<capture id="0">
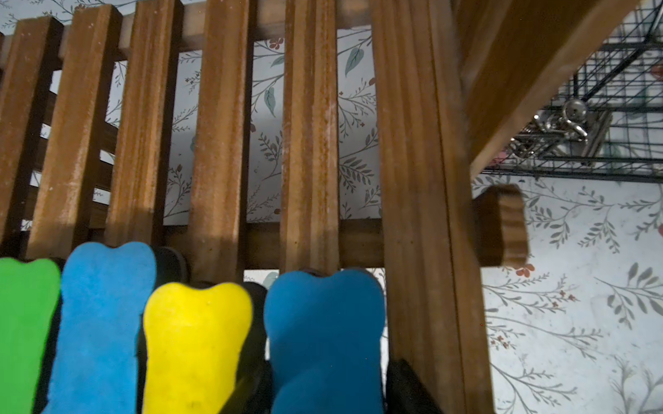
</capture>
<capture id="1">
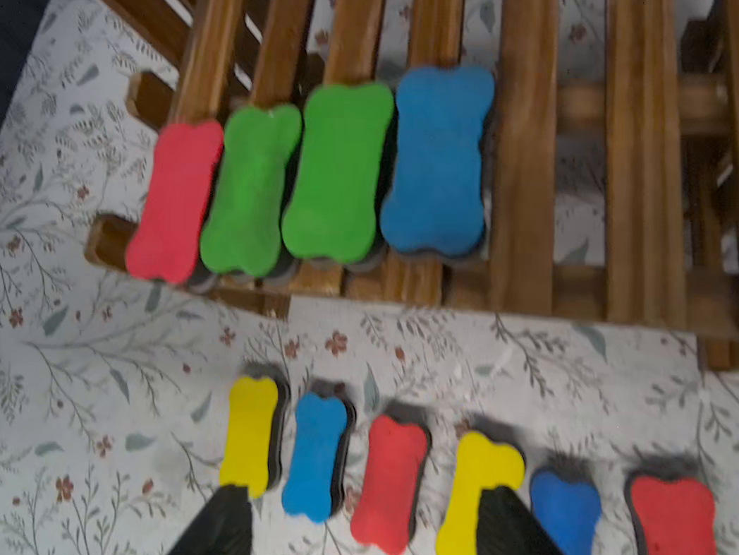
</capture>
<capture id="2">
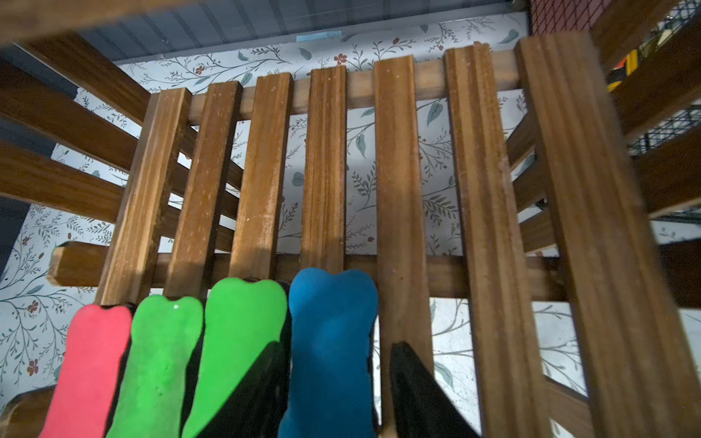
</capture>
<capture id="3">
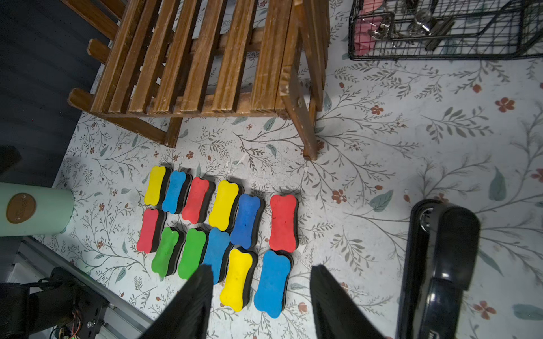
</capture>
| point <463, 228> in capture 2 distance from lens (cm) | 12.0 |
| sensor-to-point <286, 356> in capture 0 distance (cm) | 8.5 |
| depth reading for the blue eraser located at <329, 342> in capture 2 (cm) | 9.9 |
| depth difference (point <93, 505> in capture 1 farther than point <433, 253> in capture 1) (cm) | 21.7 |
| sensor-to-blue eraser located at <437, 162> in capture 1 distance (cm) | 17.6 |
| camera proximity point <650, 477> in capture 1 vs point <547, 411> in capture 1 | point <650, 477> in capture 1 |
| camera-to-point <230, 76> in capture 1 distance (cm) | 24.4 |
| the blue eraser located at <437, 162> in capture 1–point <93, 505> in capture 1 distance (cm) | 38.8 |
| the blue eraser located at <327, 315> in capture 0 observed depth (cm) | 8.7 |
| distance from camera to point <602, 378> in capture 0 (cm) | 21.1 |
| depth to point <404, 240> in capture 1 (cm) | 17.4 |
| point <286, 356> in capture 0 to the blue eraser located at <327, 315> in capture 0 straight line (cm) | 1.7 |
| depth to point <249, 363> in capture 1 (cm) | 37.7 |
